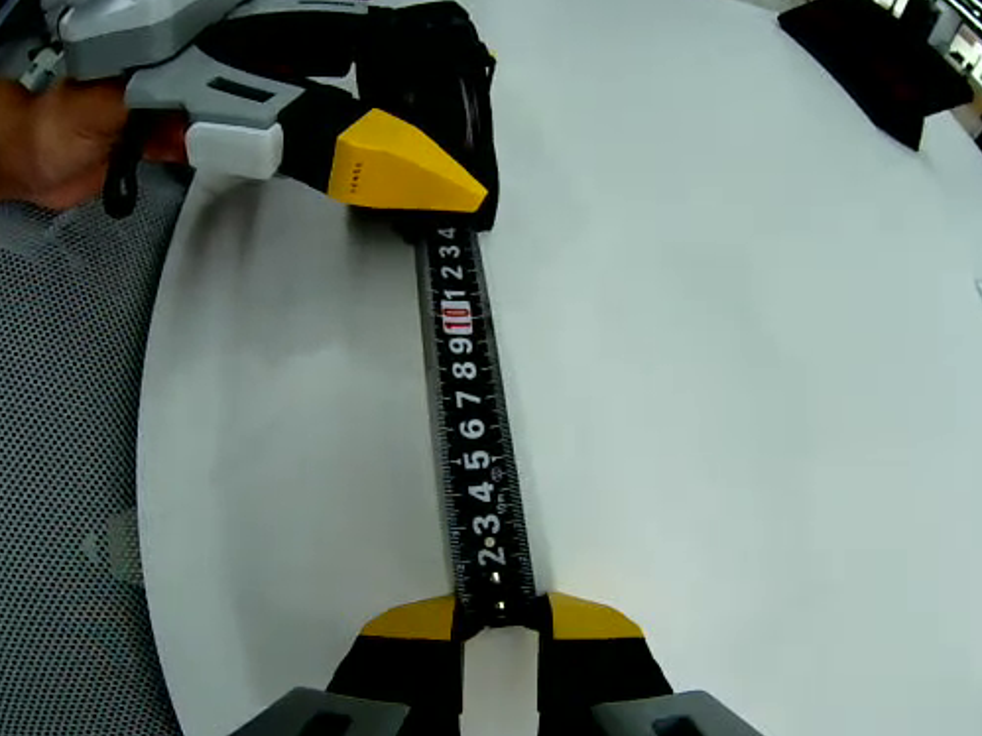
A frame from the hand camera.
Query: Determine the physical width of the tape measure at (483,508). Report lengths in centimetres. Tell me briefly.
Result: For the tape measure at (483,508), the width is 2.1 cm.
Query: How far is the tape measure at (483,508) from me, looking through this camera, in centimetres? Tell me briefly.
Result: The distance from the camera to the tape measure at (483,508) is 11.2 cm.
